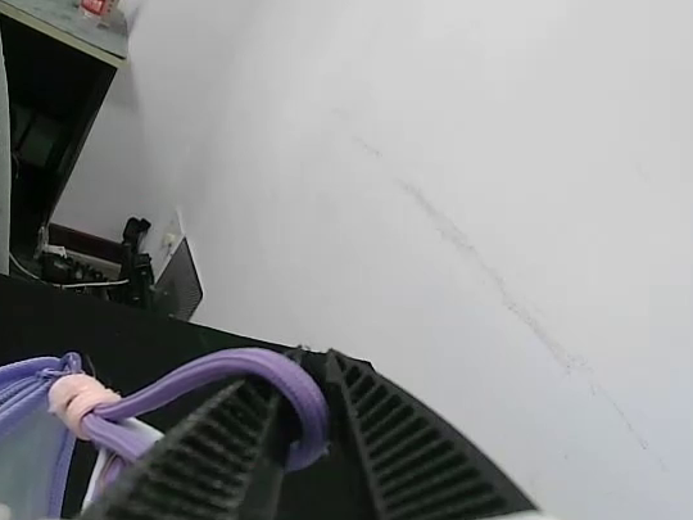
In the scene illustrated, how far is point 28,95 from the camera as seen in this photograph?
1.747 m

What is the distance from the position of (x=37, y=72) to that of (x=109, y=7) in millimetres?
293

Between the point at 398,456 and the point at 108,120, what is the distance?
6.189ft

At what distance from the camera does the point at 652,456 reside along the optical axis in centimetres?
53.6

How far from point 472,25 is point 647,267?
20.04 inches

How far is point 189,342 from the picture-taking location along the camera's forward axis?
0.641 meters

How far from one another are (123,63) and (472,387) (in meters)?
1.322

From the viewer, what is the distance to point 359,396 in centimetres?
11.7

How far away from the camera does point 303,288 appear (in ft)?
3.552

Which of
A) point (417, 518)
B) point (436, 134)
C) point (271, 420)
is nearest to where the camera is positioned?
point (417, 518)

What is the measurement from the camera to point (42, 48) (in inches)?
64.43

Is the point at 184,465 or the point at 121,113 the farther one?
the point at 121,113

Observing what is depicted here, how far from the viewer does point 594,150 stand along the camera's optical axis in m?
0.673

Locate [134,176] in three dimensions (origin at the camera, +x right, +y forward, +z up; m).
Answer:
(-0.684, 1.874, 0.269)

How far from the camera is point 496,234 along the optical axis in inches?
29.64

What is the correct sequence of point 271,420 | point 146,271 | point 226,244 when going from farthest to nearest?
point 146,271 → point 226,244 → point 271,420

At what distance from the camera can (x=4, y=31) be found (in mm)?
1589

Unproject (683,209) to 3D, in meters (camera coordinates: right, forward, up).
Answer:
(0.336, 0.575, 0.050)

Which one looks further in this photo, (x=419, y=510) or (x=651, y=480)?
(x=651, y=480)

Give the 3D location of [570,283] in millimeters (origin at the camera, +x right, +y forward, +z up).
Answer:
(252, 650, -26)

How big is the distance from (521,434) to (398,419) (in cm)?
59.0

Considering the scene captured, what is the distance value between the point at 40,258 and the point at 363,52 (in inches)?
47.53

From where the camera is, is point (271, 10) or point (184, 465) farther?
point (271, 10)
